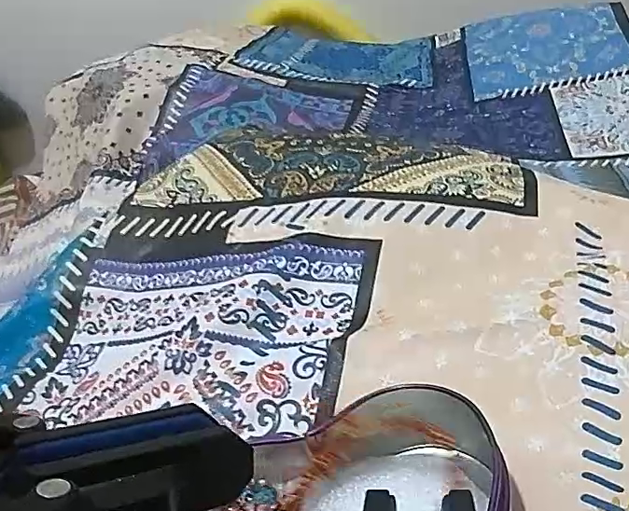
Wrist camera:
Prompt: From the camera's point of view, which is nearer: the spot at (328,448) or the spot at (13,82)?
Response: the spot at (328,448)

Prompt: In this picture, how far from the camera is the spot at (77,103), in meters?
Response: approx. 0.655 metres

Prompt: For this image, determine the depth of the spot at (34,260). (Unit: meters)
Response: approx. 0.559 metres

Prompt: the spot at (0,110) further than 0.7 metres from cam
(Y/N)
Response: Y

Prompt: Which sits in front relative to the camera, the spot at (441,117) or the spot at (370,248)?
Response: the spot at (370,248)

